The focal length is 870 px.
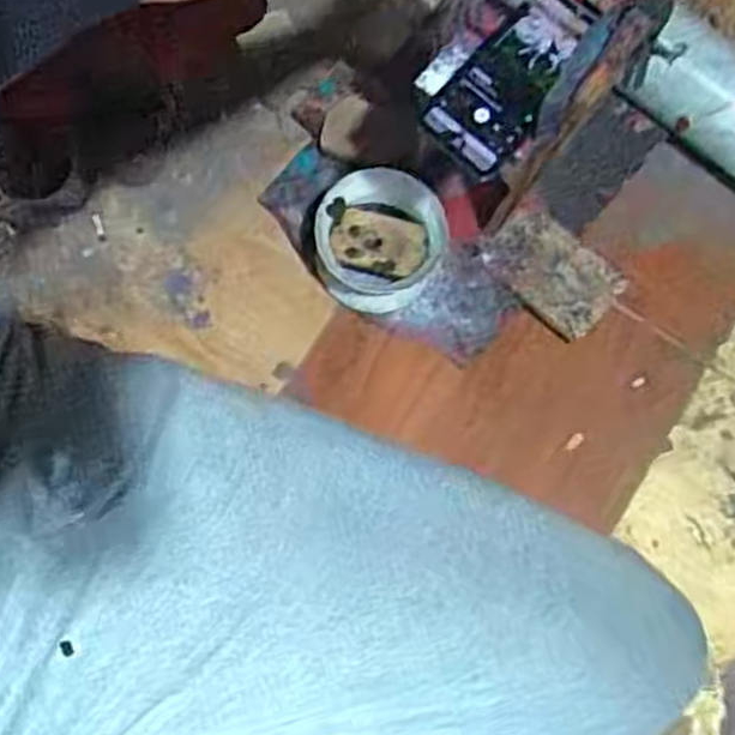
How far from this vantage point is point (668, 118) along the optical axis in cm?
101.0

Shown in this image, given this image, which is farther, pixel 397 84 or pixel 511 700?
pixel 397 84

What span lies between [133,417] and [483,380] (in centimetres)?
67.2

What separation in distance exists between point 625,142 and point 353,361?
41.4 centimetres

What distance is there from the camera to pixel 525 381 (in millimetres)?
1040

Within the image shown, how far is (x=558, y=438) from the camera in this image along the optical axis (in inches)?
40.72

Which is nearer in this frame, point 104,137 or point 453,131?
point 453,131

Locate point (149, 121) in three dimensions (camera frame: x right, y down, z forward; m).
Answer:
(-0.267, -0.302, 1.039)

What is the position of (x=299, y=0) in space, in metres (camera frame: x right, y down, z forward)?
(-0.087, -0.465, 1.085)

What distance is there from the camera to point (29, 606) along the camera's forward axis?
1.279 ft

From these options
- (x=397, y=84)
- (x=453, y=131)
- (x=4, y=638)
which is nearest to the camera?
(x=4, y=638)

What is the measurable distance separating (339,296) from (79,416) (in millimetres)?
628

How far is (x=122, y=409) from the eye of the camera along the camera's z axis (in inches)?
16.45

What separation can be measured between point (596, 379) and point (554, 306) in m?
0.097

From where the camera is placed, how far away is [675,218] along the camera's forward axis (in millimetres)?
1060

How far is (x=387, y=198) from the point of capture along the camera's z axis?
0.967 meters

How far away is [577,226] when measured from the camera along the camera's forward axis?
3.477 ft

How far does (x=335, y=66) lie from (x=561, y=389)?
47.1 centimetres

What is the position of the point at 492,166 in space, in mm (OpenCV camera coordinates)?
(94, -153, 667)

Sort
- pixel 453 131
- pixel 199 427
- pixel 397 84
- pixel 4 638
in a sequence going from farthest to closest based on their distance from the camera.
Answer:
pixel 397 84, pixel 453 131, pixel 199 427, pixel 4 638

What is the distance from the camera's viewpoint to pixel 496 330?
1.037 metres

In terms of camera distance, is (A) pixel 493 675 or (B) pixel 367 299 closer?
(A) pixel 493 675

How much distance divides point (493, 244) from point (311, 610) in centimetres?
67.2
